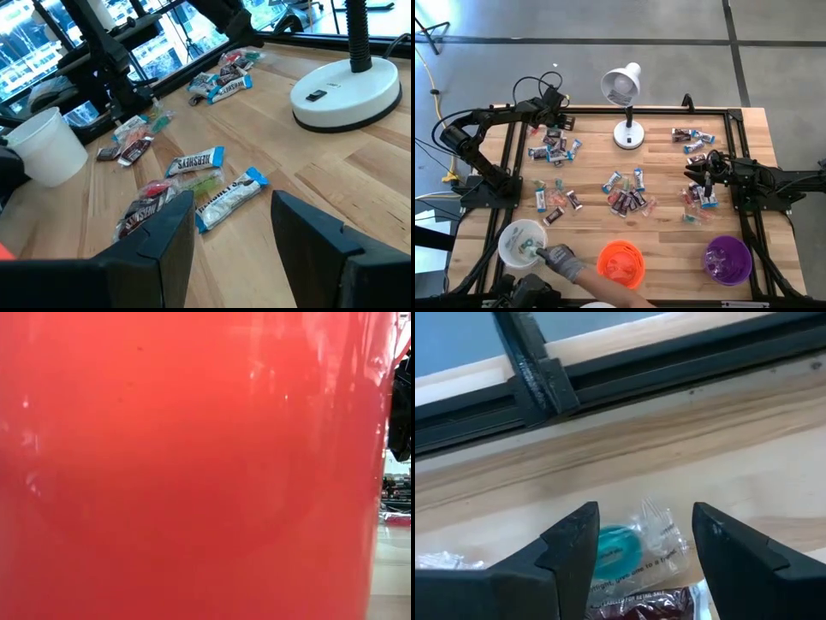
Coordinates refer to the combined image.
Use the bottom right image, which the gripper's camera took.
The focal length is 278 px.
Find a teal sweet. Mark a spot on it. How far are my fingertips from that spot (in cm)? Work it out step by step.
Where the fingertips would meet: pixel (649, 517), depth: about 11.0 cm
Teal sweet: pixel (622, 551), depth: about 13.1 cm
Forward = object depth - fingertip depth = 13.1 - 11.0 = 2.1 cm
Right of the fingertips: about -1.1 cm
Down from the fingertips: about 2.0 cm
Distance = sqrt(forward^2 + right^2 + down^2) = sqrt(2.1^2 + (-1.1)^2 + 2.0^2) = 3.1 cm
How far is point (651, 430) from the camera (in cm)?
14.8
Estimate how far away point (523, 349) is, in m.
0.120
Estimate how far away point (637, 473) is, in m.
0.146
